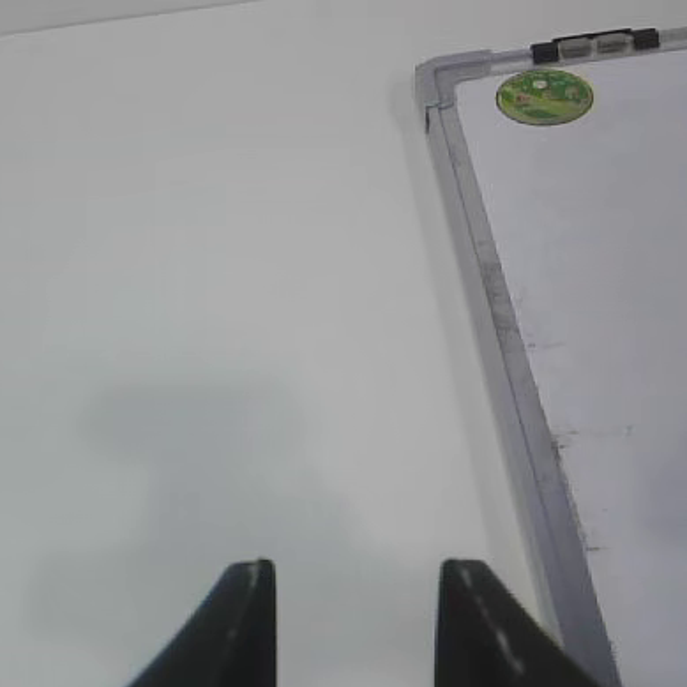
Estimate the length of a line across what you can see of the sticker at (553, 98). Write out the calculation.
Actual size ≈ 6.0 cm
Endpoints: (495, 98), (594, 98)
Size in the image = 594 − 495 = 99 px
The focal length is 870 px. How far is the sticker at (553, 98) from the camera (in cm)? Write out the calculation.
Depth = focal length × actual size ÷ size in the image = 870 × 6.0 ÷ 99 = 52.7 cm
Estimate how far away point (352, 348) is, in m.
0.430
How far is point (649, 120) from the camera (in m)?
0.518
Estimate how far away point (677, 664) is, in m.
0.318
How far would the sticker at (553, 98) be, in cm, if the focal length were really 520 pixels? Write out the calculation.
Depth = focal length × actual size ÷ size in the image = 520 × 6.0 ÷ 99 = 31.5 cm
